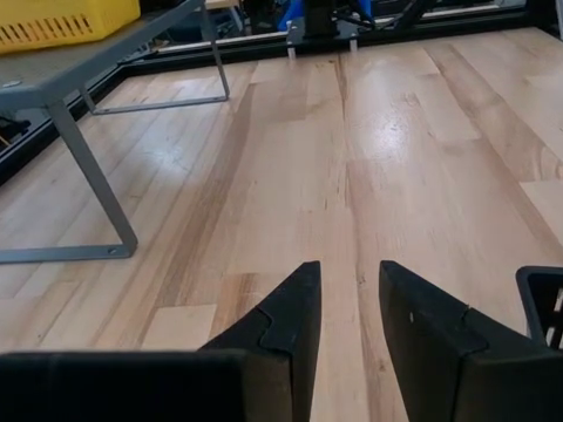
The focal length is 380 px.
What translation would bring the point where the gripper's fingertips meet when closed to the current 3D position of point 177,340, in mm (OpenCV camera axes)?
(-84, 60, 131)

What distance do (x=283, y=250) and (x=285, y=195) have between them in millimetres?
71

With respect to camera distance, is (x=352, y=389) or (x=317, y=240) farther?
(x=317, y=240)

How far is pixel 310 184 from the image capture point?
0.345 meters

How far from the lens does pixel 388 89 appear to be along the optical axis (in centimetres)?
48.4

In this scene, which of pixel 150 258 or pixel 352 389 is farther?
pixel 150 258

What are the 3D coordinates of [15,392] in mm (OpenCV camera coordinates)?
(-24, 17, 37)

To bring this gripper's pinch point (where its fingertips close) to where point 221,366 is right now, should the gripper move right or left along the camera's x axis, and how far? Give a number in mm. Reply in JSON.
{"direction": "left", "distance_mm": 26}

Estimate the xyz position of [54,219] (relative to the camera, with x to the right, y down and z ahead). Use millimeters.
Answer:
(-213, 8, 378)

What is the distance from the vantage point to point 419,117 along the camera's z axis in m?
0.412

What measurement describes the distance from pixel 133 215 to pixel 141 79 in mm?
441

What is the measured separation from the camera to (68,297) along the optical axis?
28.9 cm

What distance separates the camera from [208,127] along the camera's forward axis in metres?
0.488

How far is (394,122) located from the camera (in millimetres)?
412

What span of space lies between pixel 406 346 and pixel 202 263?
0.745 ft

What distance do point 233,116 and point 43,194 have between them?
8.99 inches

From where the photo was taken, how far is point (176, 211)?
0.351m

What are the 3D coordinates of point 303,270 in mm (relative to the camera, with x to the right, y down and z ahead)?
(6, 15, 99)

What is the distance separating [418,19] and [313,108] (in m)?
0.316

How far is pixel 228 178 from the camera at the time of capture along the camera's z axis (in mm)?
380

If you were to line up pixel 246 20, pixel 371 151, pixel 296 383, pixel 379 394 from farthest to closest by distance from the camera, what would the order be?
pixel 246 20, pixel 371 151, pixel 379 394, pixel 296 383

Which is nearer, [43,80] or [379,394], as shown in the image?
[379,394]

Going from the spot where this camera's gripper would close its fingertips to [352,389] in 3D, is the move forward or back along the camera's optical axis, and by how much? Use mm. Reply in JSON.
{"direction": "forward", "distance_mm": 83}

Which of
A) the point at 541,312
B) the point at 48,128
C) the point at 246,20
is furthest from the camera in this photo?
the point at 246,20

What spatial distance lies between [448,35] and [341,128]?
14.31 inches

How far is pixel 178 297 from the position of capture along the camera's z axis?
0.878 ft

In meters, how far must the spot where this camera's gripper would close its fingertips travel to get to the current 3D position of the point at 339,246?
0.169
